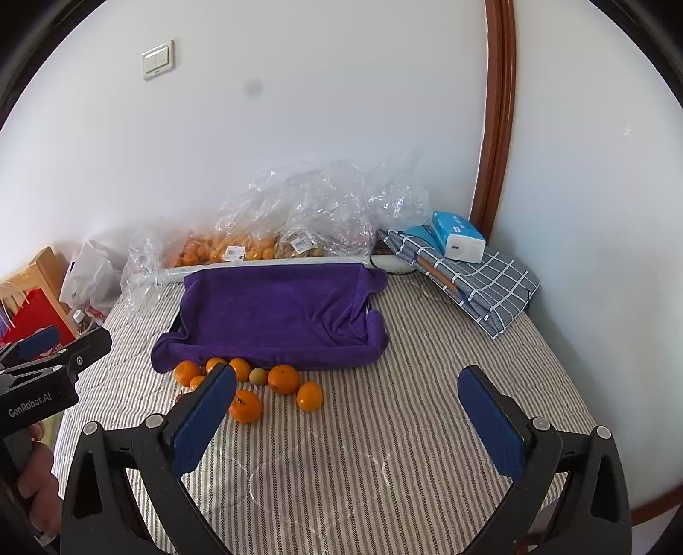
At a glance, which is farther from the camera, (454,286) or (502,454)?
(454,286)

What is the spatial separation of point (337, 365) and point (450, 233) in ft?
1.125

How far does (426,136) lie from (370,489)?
68.9cm

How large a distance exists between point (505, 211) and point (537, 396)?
48.7cm

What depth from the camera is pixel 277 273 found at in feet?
1.627

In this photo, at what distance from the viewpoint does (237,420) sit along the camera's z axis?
27.3cm

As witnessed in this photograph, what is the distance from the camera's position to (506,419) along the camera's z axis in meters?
0.068

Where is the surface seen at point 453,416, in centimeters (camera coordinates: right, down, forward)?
(13.9, 16.2, 29.0)

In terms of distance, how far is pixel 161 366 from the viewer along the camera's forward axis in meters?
0.327

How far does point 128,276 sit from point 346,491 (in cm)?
56.8

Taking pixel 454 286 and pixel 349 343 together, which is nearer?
pixel 349 343

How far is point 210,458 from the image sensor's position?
239mm

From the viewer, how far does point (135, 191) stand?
1.649 feet

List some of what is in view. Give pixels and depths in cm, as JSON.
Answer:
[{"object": "oranges", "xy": [283, 379], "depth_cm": 31.2}, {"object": "blue tissue pack", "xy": [459, 237], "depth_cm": 49.0}, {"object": "towel-lined tray", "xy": [272, 312], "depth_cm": 43.9}]

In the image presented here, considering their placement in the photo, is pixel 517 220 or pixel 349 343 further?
pixel 517 220

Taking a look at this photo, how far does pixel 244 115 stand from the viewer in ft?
1.503

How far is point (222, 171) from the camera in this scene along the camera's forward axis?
20.82 inches

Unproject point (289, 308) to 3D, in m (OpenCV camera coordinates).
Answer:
(-0.097, 0.031, 0.445)
